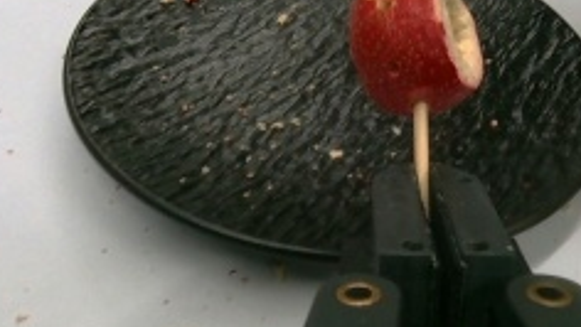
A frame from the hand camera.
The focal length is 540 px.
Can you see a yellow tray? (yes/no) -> No.
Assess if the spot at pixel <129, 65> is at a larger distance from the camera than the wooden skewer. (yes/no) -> Yes.
